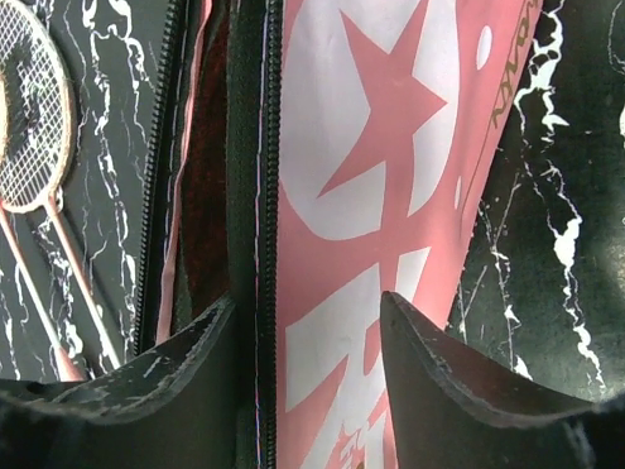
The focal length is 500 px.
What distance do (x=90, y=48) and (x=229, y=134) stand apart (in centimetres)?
42.5

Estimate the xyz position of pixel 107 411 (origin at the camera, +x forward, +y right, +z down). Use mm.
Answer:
(66, -28, 24)

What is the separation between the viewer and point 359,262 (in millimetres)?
173

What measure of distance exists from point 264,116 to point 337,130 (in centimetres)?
3.5

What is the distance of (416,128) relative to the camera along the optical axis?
0.18 metres

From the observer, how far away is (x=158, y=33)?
424 mm

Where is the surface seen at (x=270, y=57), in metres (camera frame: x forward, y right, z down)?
(0.116, -0.010, -0.041)

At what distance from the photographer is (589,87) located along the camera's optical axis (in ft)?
0.87

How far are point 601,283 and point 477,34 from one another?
0.514 ft

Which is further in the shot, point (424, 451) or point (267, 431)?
point (267, 431)

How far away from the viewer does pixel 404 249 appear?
0.20m

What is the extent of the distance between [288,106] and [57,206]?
466 mm

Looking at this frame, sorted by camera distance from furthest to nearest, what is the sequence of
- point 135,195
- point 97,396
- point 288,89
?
point 135,195 → point 288,89 → point 97,396

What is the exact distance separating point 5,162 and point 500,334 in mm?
543

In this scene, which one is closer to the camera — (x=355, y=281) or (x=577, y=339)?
(x=355, y=281)

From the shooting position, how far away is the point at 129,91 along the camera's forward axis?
44.8 cm

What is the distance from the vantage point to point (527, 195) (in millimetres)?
287

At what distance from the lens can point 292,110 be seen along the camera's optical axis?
131 mm

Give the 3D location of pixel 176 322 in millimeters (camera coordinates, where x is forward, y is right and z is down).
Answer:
(142, -39, 25)

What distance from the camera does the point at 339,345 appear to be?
0.17 metres

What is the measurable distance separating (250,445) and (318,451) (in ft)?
0.15

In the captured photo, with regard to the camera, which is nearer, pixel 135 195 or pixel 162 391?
pixel 162 391

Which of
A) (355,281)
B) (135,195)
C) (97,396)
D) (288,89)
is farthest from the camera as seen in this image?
(135,195)
